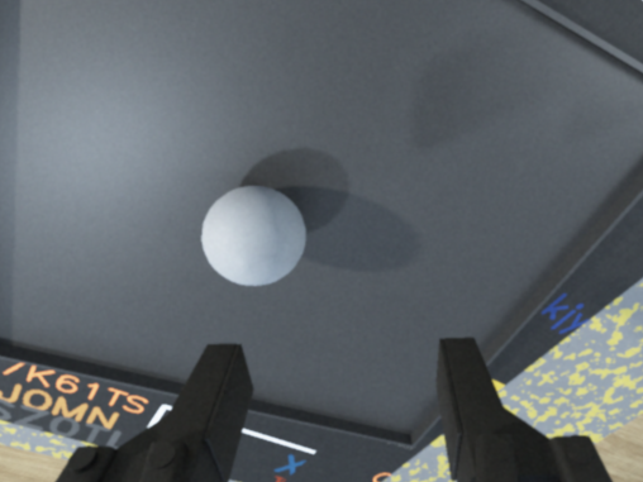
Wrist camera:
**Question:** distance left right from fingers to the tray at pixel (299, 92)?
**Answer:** The side offset from the fingertips to the tray works out to 0.8 inches left.

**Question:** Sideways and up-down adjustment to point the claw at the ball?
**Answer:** The sideways and vertical offset from the gripper's axis to the ball is 1.3 inches left and 0.3 inches up.

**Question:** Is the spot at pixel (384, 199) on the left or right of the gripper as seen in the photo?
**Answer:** The side of the gripper that the spot at pixel (384, 199) is on is the right.

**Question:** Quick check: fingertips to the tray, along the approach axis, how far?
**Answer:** For the fingertips to be even with the tray, the arm must advance 3.4 inches.

